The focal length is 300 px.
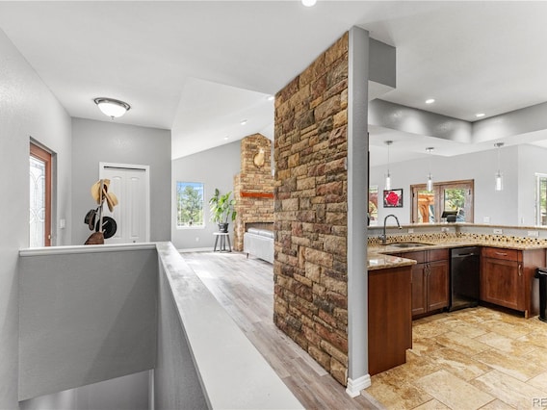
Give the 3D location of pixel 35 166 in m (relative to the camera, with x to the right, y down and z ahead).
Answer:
(-2.55, -0.42, 3.30)

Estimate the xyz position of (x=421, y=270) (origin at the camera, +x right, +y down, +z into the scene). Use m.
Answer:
(1.77, 0.79, 3.47)

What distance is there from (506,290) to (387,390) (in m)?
2.60

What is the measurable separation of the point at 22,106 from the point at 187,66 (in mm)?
1450

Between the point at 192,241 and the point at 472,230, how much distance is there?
7317mm

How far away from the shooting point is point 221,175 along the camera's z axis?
9596 mm

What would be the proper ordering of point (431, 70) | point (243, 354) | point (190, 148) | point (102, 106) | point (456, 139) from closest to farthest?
1. point (243, 354)
2. point (431, 70)
3. point (102, 106)
4. point (456, 139)
5. point (190, 148)

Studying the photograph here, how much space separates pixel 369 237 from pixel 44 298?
11.7 ft

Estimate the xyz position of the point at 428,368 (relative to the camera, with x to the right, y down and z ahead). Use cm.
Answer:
(132, 140, 248)

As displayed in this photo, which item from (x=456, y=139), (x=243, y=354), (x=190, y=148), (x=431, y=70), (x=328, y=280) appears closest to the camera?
(x=243, y=354)

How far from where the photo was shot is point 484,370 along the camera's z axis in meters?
2.43

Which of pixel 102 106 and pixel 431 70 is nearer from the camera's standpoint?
pixel 431 70

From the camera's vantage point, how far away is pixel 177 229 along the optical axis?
9055 millimetres

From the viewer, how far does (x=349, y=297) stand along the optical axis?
2.20 m

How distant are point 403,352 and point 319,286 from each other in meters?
0.96

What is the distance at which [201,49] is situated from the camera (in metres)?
2.52

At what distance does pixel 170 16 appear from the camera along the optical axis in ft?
6.89

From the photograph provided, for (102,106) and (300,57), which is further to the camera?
(102,106)

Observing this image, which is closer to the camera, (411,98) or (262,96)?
(411,98)

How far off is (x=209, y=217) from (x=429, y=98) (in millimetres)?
7227

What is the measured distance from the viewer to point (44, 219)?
3610 millimetres

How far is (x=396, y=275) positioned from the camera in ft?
8.39

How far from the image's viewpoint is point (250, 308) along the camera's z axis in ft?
13.4
